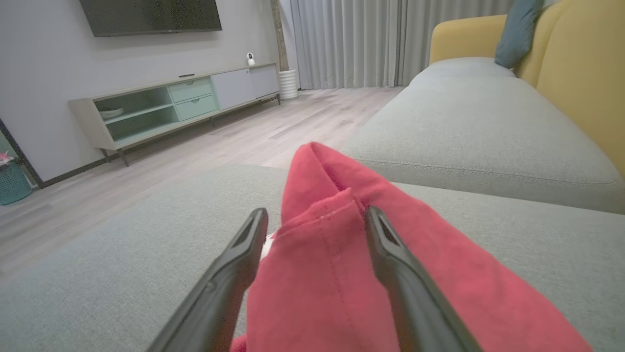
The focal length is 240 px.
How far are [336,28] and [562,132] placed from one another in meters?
3.72

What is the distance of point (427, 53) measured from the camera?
306.9 centimetres

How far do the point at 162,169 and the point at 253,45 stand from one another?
2.27 meters

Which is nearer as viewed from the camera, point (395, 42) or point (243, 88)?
point (243, 88)

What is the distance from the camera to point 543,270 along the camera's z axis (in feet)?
0.63

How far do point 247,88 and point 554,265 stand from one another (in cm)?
291.0

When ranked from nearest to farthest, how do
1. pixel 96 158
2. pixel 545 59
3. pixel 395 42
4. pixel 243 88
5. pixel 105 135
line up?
1. pixel 545 59
2. pixel 105 135
3. pixel 96 158
4. pixel 243 88
5. pixel 395 42

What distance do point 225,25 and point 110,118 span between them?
1715mm

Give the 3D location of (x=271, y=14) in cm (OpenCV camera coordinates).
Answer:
(-55.4, -245.8, 321.0)

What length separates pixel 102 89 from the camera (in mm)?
1844

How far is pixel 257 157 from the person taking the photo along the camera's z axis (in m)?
1.61

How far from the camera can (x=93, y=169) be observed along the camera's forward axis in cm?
186.5

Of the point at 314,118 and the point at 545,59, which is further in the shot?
the point at 314,118

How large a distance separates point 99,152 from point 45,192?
19.08 inches

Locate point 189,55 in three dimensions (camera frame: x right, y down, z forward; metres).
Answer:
(-1.244, -1.418, 2.396)

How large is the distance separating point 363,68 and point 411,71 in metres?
0.69

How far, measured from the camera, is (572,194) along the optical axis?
386 millimetres

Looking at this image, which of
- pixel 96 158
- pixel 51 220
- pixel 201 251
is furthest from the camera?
pixel 96 158

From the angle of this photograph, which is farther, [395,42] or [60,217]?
[395,42]

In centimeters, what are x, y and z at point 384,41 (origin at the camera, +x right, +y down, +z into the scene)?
(97.4, -208.2, 321.4)

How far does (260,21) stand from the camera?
307.6cm

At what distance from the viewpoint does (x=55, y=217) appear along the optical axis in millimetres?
1248

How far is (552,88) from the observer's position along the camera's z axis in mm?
860
